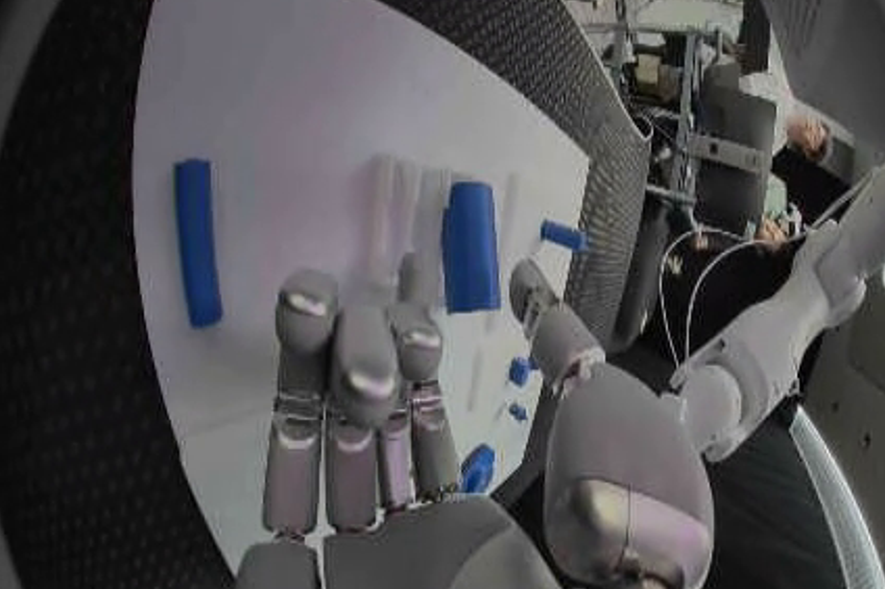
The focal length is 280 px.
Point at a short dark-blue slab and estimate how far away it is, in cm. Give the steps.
Position in the image: (470, 245)
Endpoints: (444, 247), (496, 245)
Span in pixels = sqrt((496 - 444)^2 + (247 - 245)^2) = 52 px
Real span: about 2.9 cm
Distance = focal length * real span / span in pixels = 280 * 2.9 / 52 = 15.6 cm
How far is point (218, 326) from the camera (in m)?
0.10
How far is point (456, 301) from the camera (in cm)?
15.9
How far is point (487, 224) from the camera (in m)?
0.15
